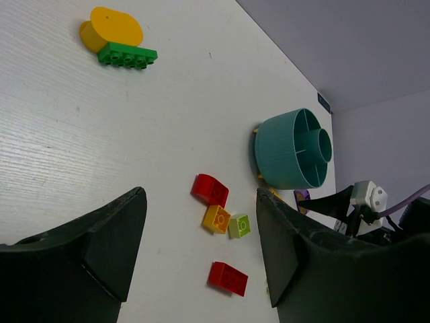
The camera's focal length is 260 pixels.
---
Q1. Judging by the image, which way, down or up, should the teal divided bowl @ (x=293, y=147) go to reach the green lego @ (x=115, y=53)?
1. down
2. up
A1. 2

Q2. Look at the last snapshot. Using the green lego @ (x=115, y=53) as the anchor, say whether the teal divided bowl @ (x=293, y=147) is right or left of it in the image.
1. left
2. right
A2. 2

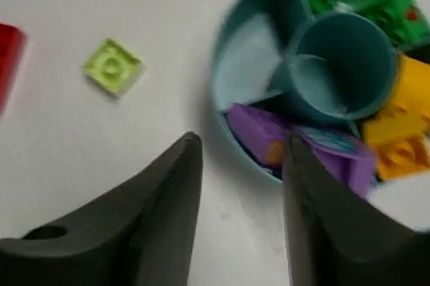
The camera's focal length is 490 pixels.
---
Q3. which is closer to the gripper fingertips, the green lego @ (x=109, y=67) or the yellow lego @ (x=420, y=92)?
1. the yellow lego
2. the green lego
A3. 1

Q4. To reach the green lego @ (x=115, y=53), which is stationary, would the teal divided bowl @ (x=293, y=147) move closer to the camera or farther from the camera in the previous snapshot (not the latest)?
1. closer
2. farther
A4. 1

